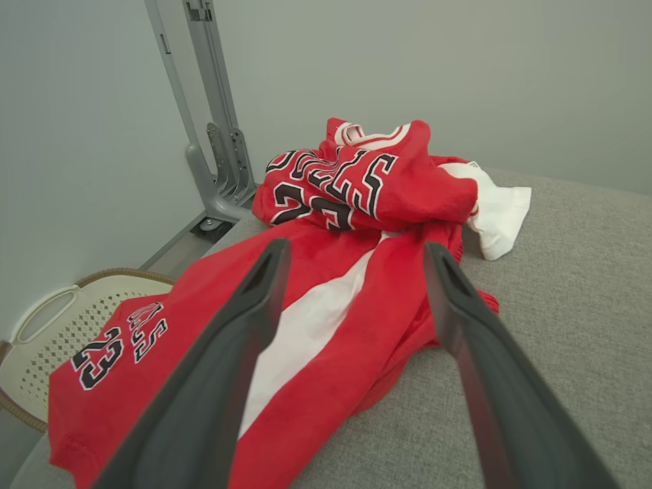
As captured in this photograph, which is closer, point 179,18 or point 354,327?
point 354,327

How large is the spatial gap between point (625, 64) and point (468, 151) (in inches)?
10.10

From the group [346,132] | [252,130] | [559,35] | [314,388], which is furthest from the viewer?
[252,130]

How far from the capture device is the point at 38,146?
1.474ft

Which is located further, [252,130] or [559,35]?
[252,130]

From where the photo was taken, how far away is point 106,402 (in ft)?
0.59

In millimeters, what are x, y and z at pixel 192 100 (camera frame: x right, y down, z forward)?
(-267, -288, 662)

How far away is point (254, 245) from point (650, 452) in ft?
0.84

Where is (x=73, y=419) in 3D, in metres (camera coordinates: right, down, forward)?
(-0.134, 0.093, 0.178)

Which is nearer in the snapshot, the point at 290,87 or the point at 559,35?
the point at 559,35

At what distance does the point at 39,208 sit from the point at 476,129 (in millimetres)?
690

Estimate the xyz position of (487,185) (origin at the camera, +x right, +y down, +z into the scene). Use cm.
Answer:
(16.0, -5.8, 31.7)

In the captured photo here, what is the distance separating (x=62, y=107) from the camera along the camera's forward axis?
46.1 centimetres

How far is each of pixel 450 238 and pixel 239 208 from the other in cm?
64.3

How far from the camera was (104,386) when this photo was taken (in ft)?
0.60

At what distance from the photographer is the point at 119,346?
19.4cm

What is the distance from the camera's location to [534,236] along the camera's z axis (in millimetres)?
274

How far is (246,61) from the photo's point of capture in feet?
1.92

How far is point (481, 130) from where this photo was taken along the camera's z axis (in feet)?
1.83

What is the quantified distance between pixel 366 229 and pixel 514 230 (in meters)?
0.13

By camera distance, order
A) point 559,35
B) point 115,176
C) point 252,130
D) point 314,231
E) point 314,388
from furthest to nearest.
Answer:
point 252,130
point 115,176
point 559,35
point 314,231
point 314,388

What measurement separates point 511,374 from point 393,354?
11.1 centimetres

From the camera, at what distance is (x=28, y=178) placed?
0.45 meters
